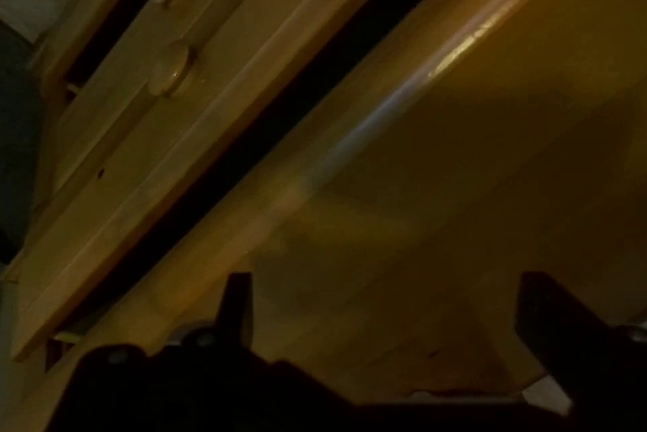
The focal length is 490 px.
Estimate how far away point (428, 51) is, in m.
0.195
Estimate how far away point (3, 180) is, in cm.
113.5
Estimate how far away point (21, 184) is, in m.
1.155
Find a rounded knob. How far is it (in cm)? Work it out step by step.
Position in the image: (175, 54)
Edges: (162, 95), (180, 41)
Size in the image = √((180 - 162)² + (95 - 41)²) = 57 px
Real size ≈ 4.3 cm
Distance = focal length · real size / size in the image = 490 · 4.3 / 57 = 37.0 cm
